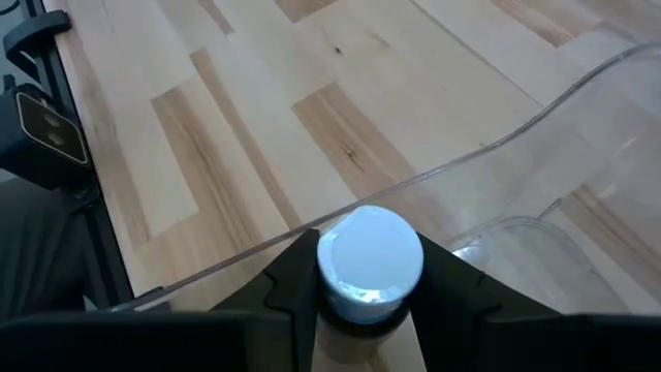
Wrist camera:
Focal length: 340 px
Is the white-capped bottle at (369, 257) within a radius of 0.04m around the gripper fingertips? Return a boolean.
True
